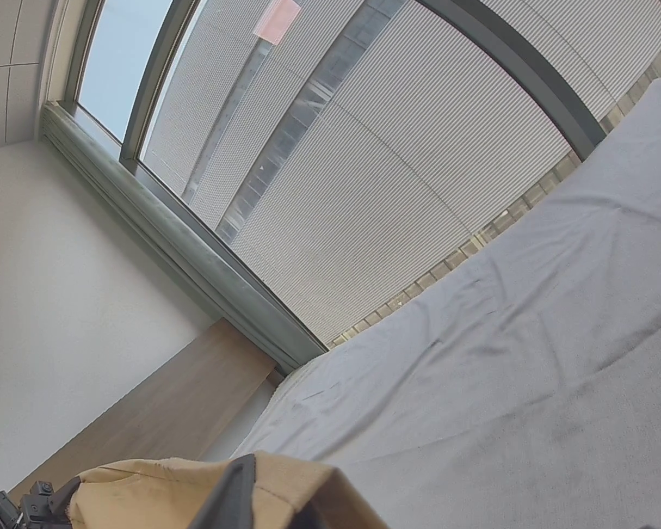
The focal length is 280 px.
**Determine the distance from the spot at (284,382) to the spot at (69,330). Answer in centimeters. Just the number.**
106.8

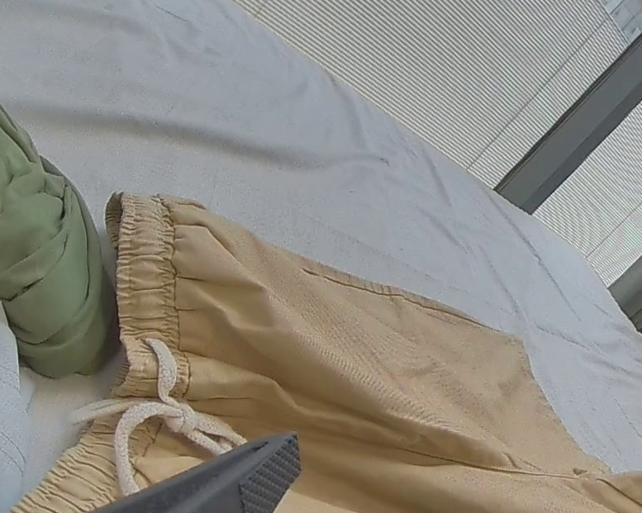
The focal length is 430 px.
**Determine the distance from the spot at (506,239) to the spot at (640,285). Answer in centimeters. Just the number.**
107.6

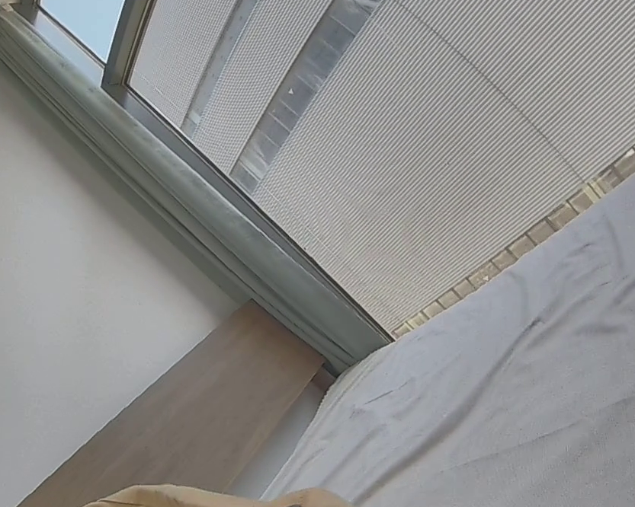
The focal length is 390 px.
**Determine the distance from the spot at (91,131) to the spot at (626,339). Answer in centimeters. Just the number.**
185.7

